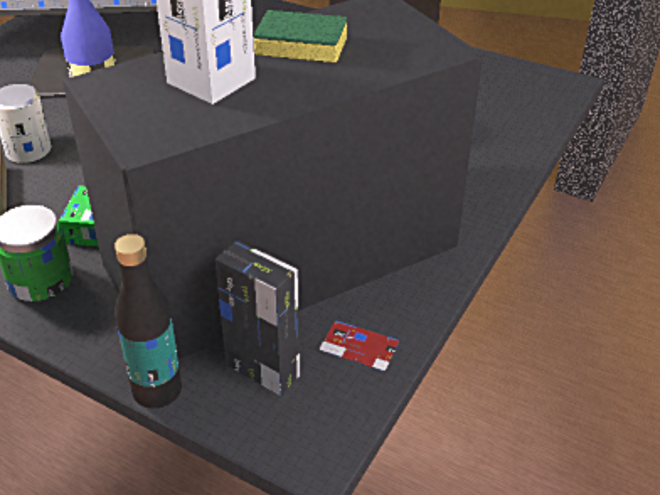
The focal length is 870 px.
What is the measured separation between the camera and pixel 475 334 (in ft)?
7.108

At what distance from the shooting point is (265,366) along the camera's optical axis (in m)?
1.010

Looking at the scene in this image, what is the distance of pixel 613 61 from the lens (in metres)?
2.264

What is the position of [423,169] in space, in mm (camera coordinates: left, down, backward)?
(-117, -98, -1094)

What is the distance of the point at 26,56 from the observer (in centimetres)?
163.3

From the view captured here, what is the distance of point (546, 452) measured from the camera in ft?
6.282

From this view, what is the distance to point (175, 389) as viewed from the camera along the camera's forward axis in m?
1.015

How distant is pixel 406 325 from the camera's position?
1.116 metres

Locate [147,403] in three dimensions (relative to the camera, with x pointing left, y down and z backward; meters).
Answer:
(0.213, 0.182, -1.007)

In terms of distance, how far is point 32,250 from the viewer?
1.082 m

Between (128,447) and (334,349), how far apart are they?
0.986 m

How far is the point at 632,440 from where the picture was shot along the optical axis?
1942 mm

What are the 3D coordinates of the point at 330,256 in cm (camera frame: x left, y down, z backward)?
(-0.1, 1.2, -110.2)
